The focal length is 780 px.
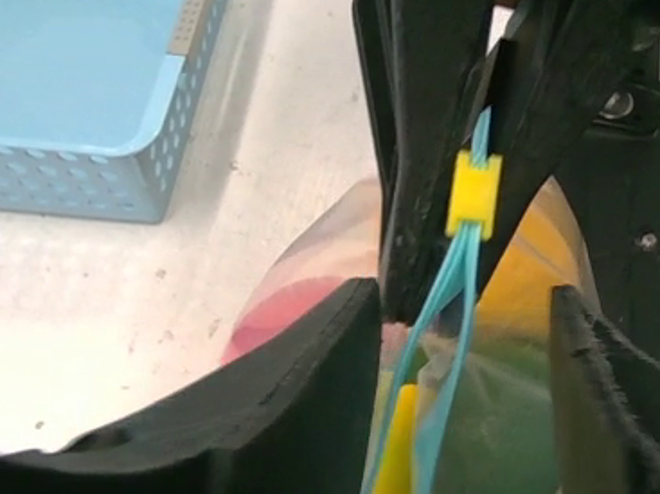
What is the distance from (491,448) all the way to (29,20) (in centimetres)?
44.8

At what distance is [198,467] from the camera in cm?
6.7

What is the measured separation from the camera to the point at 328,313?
0.412 ft

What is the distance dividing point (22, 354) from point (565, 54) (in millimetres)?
377

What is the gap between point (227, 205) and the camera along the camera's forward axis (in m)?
0.47

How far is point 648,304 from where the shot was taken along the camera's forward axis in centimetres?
42.9

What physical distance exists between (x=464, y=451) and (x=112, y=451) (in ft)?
0.50

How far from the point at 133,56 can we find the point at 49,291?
164 mm

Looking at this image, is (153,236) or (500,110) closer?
(500,110)

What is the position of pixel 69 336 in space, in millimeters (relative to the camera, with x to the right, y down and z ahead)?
(-131, 46, 441)

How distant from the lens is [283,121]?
50.0 centimetres

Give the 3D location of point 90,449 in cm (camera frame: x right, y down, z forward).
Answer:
(-2.1, 1.8, 7.7)

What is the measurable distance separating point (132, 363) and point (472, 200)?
0.33 meters

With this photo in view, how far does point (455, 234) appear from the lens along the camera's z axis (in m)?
0.14

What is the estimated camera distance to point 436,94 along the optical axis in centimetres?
13.2

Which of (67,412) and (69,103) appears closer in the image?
(67,412)

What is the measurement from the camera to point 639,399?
0.08 m

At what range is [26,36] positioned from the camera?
0.53 m

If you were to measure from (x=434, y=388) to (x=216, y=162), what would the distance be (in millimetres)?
354

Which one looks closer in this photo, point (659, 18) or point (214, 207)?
point (659, 18)

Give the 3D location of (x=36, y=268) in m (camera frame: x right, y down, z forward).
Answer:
(-0.154, 0.011, 0.460)

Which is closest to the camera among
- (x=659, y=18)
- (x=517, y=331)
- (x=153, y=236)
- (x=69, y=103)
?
(x=659, y=18)

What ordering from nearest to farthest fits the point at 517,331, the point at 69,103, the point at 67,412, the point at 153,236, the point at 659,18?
the point at 659,18, the point at 517,331, the point at 67,412, the point at 153,236, the point at 69,103
